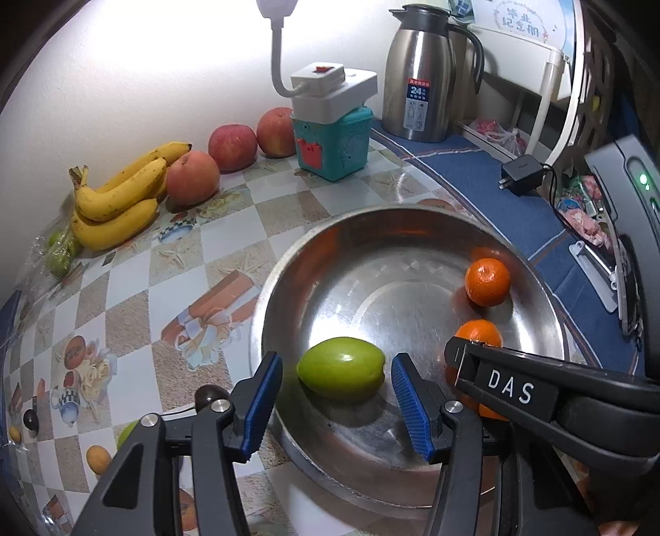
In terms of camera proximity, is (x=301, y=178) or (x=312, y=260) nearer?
(x=312, y=260)

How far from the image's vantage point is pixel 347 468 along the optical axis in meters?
0.114

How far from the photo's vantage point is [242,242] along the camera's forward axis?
0.231 metres

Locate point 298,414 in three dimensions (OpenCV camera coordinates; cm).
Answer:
(-2.1, 7.2, 13.4)

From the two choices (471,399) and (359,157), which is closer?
(471,399)

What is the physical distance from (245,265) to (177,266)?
3.01 inches

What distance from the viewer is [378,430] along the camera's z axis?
142 mm

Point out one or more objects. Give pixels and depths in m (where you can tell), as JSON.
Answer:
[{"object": "green fruit", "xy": [342, 374], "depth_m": 0.132}, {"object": "steel thermos", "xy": [425, 69]}, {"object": "charger", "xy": [522, 175], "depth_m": 0.263}, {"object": "steel bowl", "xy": [371, 230], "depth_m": 0.211}]

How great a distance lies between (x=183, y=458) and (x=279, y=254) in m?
0.187

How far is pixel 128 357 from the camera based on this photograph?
16.4cm

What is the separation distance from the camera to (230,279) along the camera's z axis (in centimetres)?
20.8

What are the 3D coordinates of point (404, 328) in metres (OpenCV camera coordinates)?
(0.052, 0.028, 0.182)

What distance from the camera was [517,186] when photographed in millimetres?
276

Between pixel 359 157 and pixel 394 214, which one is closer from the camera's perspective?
pixel 394 214

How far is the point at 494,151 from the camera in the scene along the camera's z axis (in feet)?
1.235

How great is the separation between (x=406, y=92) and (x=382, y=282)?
1.119ft

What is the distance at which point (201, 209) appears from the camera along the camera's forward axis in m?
0.267

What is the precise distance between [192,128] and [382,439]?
45.7 cm
